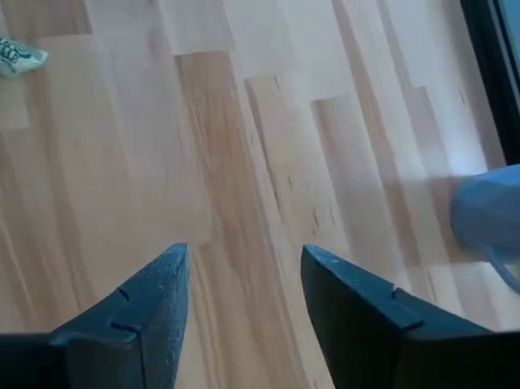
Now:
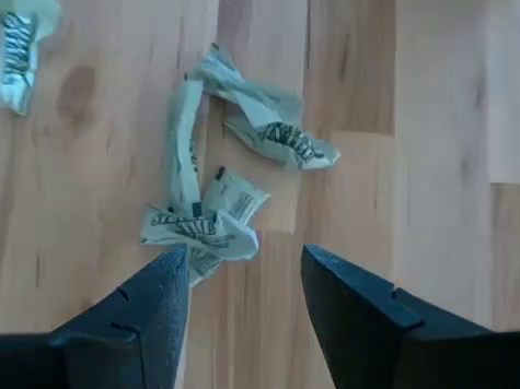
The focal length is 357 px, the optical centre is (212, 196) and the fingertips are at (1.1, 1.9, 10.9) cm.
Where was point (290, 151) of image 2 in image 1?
out of view
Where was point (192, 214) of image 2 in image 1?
out of view
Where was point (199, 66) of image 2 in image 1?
out of view
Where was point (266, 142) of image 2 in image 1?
out of view
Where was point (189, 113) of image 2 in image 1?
out of view
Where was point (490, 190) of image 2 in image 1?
[175, 61]
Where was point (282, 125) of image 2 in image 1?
out of view
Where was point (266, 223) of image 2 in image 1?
[3, 123]
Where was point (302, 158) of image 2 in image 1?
[9, 60]
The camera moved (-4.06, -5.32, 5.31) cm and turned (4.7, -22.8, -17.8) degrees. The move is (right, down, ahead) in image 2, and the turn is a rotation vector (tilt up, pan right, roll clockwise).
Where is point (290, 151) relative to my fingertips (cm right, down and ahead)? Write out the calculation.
Same point in image 1: out of view, so can't triangulate
Depth by eye: about 15.1 cm
Right of the camera = (x - centre x) * depth / focal length = (290 - 212) * 15.1 / 357 = 3.3 cm
Down from the camera = (y - centre y) * depth / focal length = (151 - 196) * 15.1 / 357 = -1.9 cm
Offset = (right, down, depth) - fingertips = (3.3, -1.9, 15.1) - (1.1, 1.9, 10.9) = (2.2, -3.8, 4.2) cm
Between the fingers? no
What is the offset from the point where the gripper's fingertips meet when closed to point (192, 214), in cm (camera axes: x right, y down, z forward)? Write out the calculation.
Same point in image 1: out of view, so can't triangulate
Depth by eye: about 14.3 cm
Right of the camera = (x - centre x) * depth / focal length = (192 - 212) * 14.3 / 357 = -0.8 cm
Down from the camera = (y - centre y) * depth / focal length = (214 - 196) * 14.3 / 357 = 0.7 cm
Offset = (right, down, depth) - fingertips = (-0.8, 0.7, 14.3) - (1.1, 1.9, 10.9) = (-1.9, -1.2, 3.4) cm
Between the fingers? no
